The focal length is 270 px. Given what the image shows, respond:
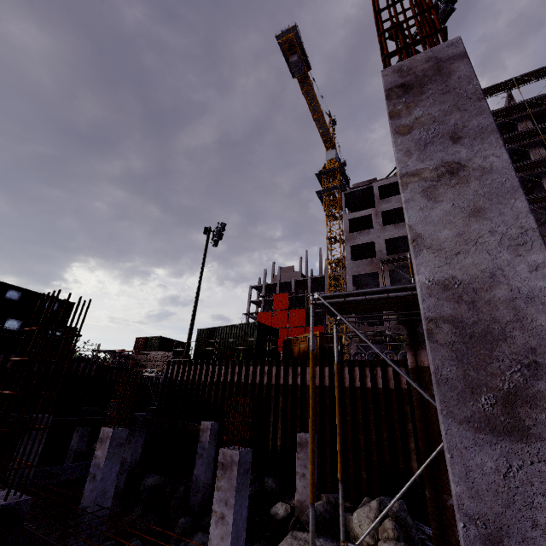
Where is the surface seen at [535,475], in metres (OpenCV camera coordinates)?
(1.07, 0.82, 1.11)

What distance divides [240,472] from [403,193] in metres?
7.40

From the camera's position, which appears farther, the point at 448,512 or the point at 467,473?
the point at 448,512

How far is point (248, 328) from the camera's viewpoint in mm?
18328

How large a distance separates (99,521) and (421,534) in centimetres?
1029

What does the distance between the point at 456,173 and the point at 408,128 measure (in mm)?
581

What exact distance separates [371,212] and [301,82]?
2896cm

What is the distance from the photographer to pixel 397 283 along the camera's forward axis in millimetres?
34781

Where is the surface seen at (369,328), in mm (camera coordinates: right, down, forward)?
(10247, 5823, 28891)

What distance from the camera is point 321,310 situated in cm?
5834

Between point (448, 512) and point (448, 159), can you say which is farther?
point (448, 512)

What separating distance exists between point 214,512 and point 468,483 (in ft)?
24.3

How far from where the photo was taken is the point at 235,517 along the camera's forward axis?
20.6 ft

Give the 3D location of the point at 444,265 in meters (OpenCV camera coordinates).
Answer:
(0.99, -0.04, 1.58)

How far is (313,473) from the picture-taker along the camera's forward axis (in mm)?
3898

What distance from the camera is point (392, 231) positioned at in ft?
105

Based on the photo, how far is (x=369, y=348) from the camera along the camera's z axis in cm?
3319

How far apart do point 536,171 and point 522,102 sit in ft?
26.9

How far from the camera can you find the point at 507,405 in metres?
1.23

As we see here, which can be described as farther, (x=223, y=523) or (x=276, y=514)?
(x=276, y=514)

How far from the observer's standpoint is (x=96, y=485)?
836 cm

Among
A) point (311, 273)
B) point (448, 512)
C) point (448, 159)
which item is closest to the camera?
point (448, 159)

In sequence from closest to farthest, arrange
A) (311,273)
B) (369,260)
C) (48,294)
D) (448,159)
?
(448,159) < (48,294) < (369,260) < (311,273)
